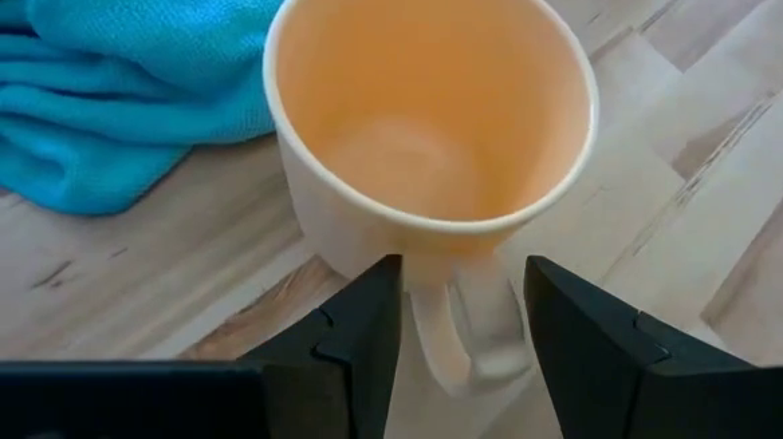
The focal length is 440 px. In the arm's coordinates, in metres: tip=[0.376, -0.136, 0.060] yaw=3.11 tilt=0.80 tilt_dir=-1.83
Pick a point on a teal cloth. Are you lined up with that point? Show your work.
Teal cloth: pixel (132, 31)
Where the gripper would land if lowered straight down: (472, 276)
Offset right in the picture ≈ -0.108 m
Offset up in the picture ≈ 0.084 m
Picture right, in the arm's axes = (cos(yaw), sin(yaw)) = (cos(3.11), sin(3.11)) = (-1.000, 0.032)
Picture up, in the arm's axes = (-sin(yaw), cos(yaw)) = (-0.032, -1.000)
Move = offset right · picture right + offset up · picture up = -0.108 · (-1.000, 0.032) + 0.084 · (-0.032, -1.000) = (0.105, -0.087) m
Goal = tip + move = (0.376, -0.136) + (0.105, -0.087) = (0.481, -0.223) m
Distance to move = √(0.105² + (-0.087)²) = 0.136 m
Lined up (within 0.02 m)? 0.136 ≥ 0.02, so no
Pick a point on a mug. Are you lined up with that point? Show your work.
Mug: pixel (433, 97)
Where the gripper would land if lowered straight down: (472, 276)
Offset right in the picture ≈ -0.005 m
Offset up in the picture ≈ 0.070 m
Picture right, in the arm's axes = (cos(yaw), sin(yaw)) = (cos(3.11), sin(3.11)) = (-1.000, 0.032)
Picture up, in the arm's axes = (-sin(yaw), cos(yaw)) = (-0.032, -1.000)
Move = offset right · picture right + offset up · picture up = -0.005 · (-1.000, 0.032) + 0.070 · (-0.032, -1.000) = (0.003, -0.070) m
Goal = tip + move = (0.376, -0.136) + (0.003, -0.070) = (0.379, -0.206) m
Distance to move = √(0.003² + (-0.070)²) = 0.070 m
Lined up (within 0.02 m)? 0.070 ≥ 0.02, so no
